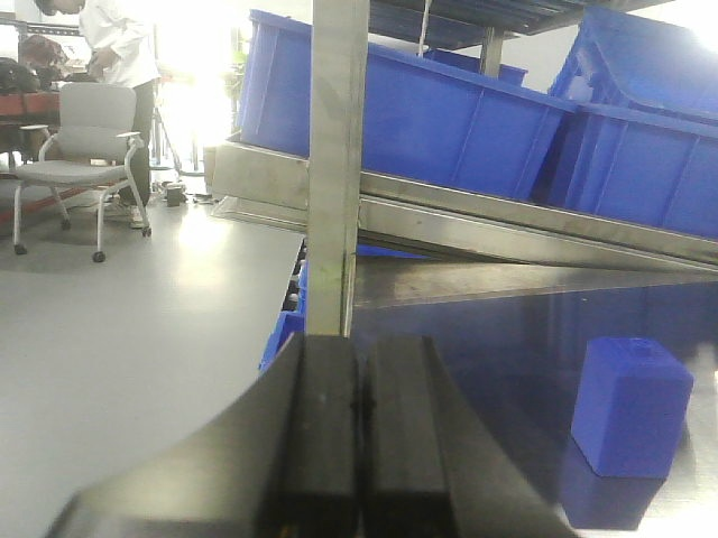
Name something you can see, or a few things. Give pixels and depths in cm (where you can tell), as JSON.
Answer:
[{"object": "squat blue block", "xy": [631, 407], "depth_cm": 31.4}, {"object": "worktop", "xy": [505, 325]}, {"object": "grey chair", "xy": [84, 147], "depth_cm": 271.5}]

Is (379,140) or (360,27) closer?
(360,27)

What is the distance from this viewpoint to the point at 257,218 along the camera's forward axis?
72.4cm

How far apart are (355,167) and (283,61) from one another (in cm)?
17.6

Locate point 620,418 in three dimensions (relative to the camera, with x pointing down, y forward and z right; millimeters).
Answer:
(99, 316, 154)

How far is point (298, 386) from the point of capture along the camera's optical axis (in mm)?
95

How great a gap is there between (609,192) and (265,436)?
2.552 ft

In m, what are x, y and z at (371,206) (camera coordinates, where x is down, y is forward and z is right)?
(-0.047, 0.676, 0.029)

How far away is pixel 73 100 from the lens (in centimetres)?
267.6

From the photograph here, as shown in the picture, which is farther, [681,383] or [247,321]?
[247,321]

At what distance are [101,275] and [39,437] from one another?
42.93 inches

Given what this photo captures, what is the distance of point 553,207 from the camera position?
29.16 inches

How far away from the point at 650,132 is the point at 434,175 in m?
0.283

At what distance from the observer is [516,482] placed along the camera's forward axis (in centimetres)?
7.2

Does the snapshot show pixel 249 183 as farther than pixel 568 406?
Yes

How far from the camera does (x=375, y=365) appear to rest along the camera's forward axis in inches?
3.86

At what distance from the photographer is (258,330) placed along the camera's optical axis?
6.334 feet

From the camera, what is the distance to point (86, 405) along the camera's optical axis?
4.750 feet
